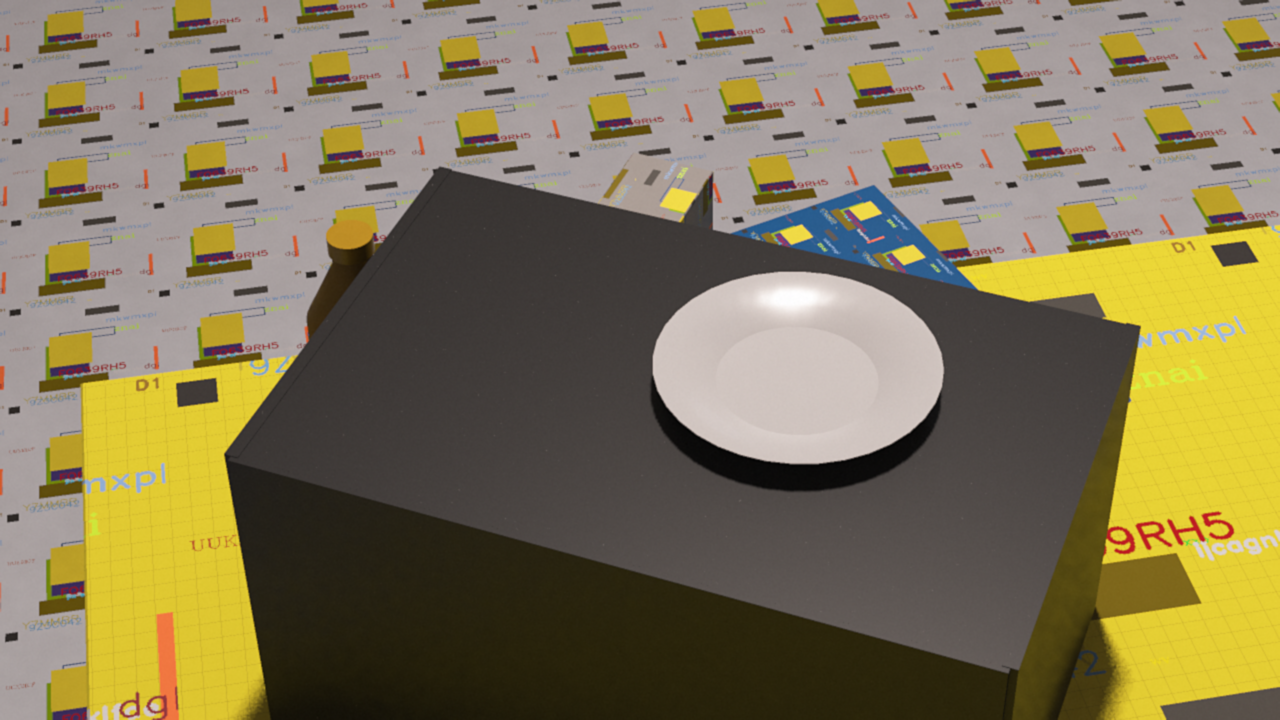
Distance of the plate near (798, 367) from the lens? Roughly is fine.
Answer: 1.4 m.
Determine whether the spot at pixel (911, 205) is positioned at a distance of less than 4 m from the camera. Return a boolean.
Answer: True
Between the spot at pixel (823, 573) and the spot at pixel (112, 511), which is at greater depth?
Answer: The spot at pixel (112, 511).
Is the camera more than 3 m away from the spot at pixel (1017, 549)? Return a boolean.
Answer: False
Judge whether the spot at pixel (60, 198) lies more than 6 m away from the camera. Return a boolean.
Answer: False
How far off is the spot at pixel (581, 208) from whoever took this picture? Roughly is fine.
Answer: 1.5 m.
